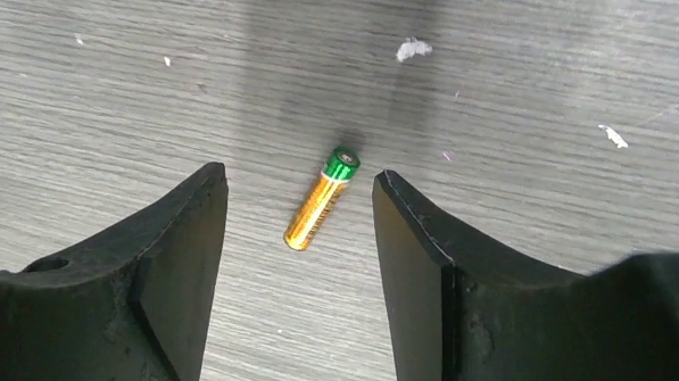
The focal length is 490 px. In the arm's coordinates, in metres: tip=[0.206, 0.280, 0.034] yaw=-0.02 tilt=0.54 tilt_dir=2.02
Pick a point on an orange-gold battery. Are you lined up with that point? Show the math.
Orange-gold battery: at (340, 167)
Going straight down, the gripper lands at: (317, 146)
Offset right in the picture ≈ 0.008 m
Offset up in the picture ≈ -0.005 m
Picture right, in the arm's axes = (cos(yaw), sin(yaw)) = (cos(-0.02), sin(-0.02)) = (1.000, -0.020)
Picture up, in the arm's axes = (-sin(yaw), cos(yaw)) = (0.020, 1.000)
Move = offset right × picture right + offset up × picture up = 0.008 × (1.000, -0.020) + (-0.005) × (0.020, 1.000) = (0.008, -0.005) m
Target = tip + move = (0.206, 0.280) + (0.008, -0.005) = (0.214, 0.275) m
Distance to move = √(0.008² + (-0.005)²) = 0.009 m
Lined up (within 0.02 m)? 0.009 < 0.02, so yes
